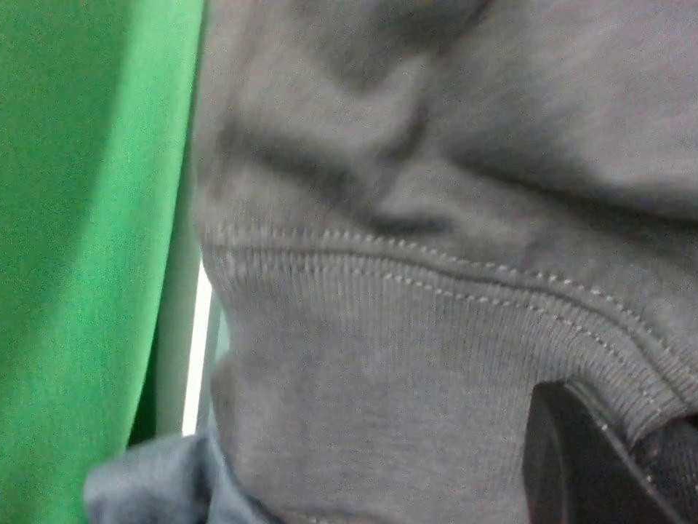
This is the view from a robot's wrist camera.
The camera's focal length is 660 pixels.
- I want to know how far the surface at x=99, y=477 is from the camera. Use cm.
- ~15.9cm
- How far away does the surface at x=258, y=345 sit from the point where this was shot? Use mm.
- ~135mm
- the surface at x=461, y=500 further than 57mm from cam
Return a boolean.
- True
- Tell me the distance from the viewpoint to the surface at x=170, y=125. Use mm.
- ~165mm
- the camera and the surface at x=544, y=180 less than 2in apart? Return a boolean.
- False
